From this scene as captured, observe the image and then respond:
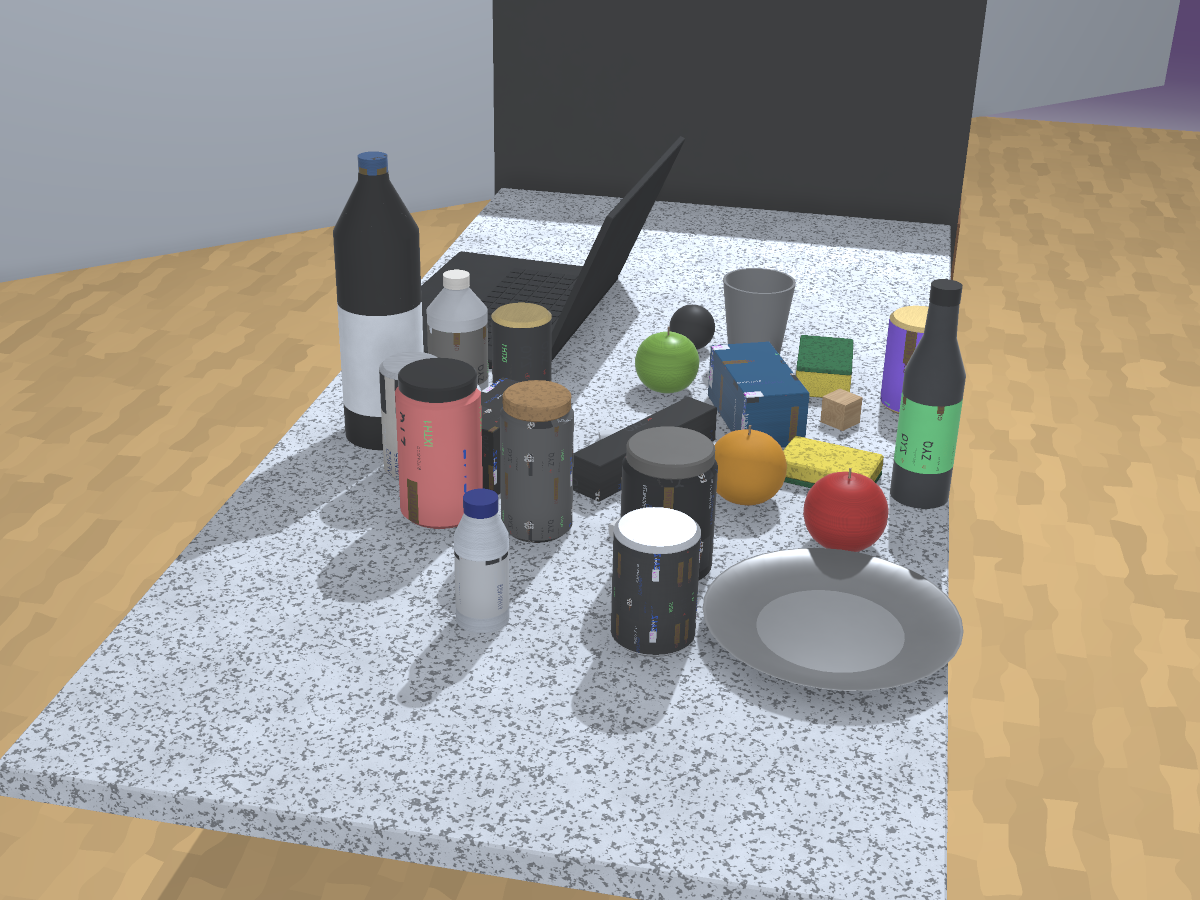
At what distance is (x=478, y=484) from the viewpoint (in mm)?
1500

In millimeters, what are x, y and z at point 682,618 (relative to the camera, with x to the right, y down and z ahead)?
(70, 143, 1300)

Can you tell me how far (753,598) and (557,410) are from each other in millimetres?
249

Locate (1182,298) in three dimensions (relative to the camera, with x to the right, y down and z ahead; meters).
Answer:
(1.572, -0.409, 4.136)

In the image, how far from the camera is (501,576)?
1.323 m

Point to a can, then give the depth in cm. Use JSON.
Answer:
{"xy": [521, 342], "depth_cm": 166.0}

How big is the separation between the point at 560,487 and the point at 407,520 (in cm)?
16.7

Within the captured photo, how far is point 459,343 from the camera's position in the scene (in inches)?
68.07

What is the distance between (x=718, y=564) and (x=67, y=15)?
3.087m

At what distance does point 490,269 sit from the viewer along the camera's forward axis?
2.109 meters

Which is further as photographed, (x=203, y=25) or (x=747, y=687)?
(x=203, y=25)

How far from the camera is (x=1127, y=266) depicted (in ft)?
14.276

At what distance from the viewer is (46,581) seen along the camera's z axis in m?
2.760

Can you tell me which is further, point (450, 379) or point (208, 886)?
point (208, 886)

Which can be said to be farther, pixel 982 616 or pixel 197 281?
pixel 197 281

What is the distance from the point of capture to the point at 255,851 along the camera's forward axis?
2.147 meters

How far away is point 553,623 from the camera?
53.37 inches

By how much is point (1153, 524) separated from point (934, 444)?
5.563 feet

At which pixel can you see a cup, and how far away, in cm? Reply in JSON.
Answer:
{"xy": [757, 305], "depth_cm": 180.6}
